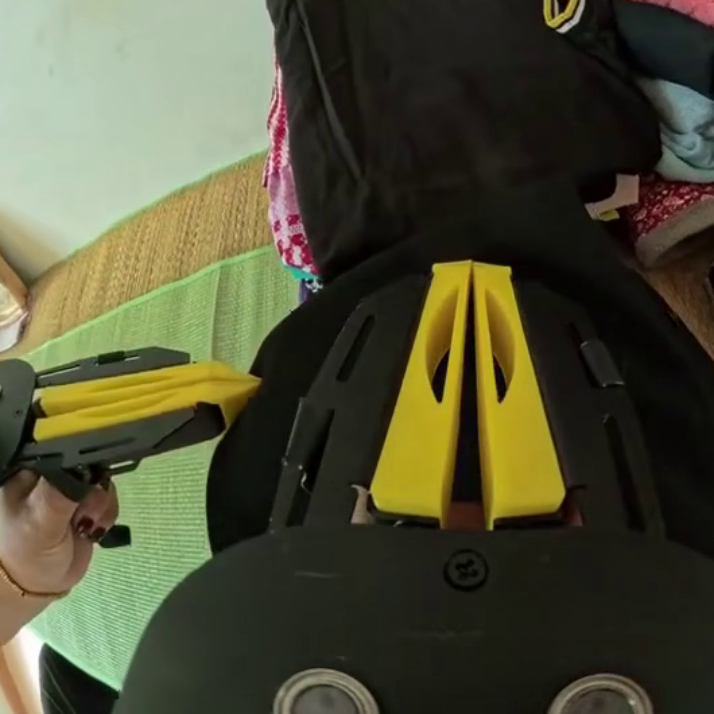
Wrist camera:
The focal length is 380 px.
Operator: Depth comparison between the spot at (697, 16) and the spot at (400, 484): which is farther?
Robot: the spot at (697, 16)
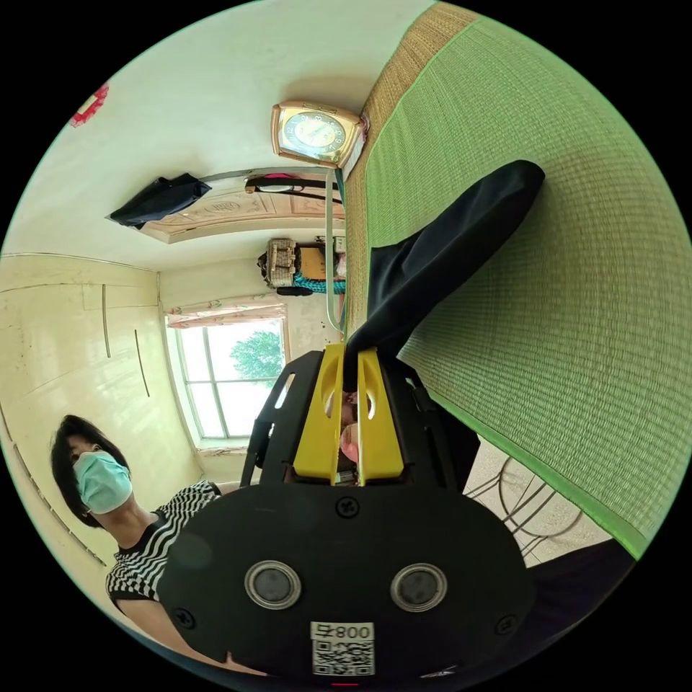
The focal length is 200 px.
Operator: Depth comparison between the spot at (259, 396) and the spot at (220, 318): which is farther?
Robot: the spot at (259, 396)
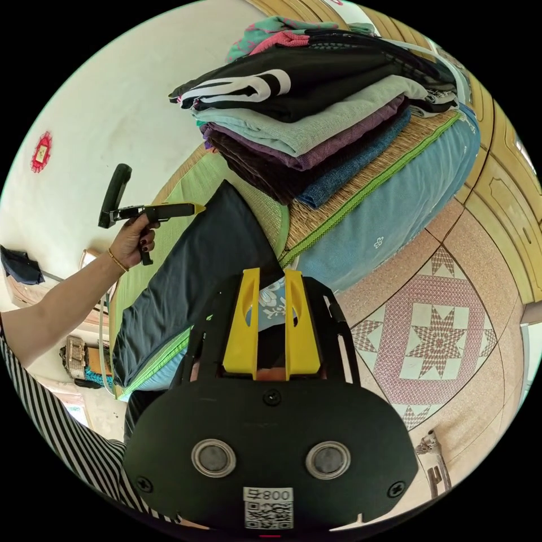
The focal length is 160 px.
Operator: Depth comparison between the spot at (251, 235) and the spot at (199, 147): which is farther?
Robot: the spot at (199, 147)
